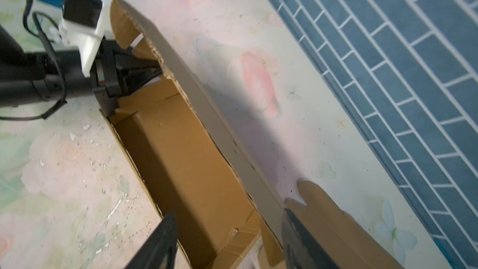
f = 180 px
What's the fingertip-to-target distance if the target is the box at (178, 141), in centimeters?
Answer: roughly 26.0 cm
